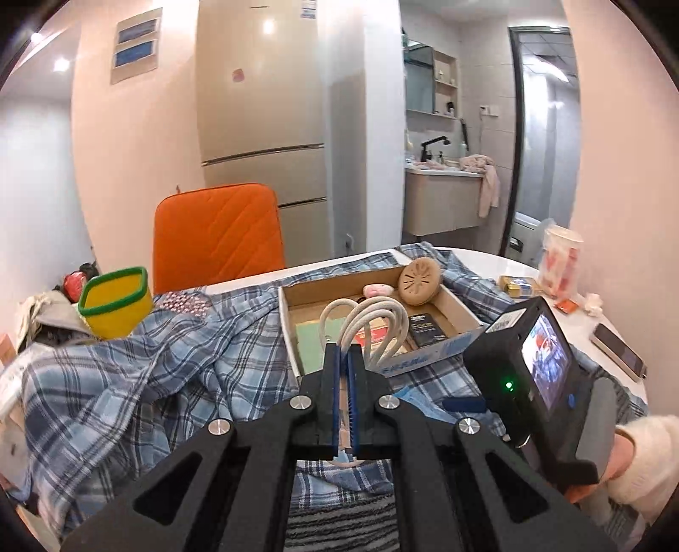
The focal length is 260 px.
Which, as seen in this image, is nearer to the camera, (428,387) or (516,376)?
(516,376)

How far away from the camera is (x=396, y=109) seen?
3.670 ft

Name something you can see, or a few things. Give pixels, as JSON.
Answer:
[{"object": "cable", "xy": [372, 322]}]

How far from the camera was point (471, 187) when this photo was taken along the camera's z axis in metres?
1.546

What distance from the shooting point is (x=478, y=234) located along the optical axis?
2.002 metres

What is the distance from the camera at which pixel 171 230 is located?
532 millimetres

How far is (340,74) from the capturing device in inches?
45.31

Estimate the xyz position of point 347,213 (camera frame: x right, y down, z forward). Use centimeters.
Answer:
(5.7, -43.1, 157.1)

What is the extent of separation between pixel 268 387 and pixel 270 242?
1.090 feet

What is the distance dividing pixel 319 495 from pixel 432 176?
156.3 cm

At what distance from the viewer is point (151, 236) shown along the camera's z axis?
1289mm

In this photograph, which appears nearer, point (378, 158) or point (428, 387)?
point (428, 387)

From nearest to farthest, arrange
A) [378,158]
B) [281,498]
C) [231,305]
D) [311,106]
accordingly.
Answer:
[281,498]
[231,305]
[311,106]
[378,158]

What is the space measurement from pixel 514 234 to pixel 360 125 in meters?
1.828

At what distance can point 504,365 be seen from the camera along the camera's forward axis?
105 millimetres

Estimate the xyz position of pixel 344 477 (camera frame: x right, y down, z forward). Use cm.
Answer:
(0.6, 17.2, 18.5)

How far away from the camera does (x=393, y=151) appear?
1233 millimetres

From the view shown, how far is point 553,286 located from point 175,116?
69.55 inches
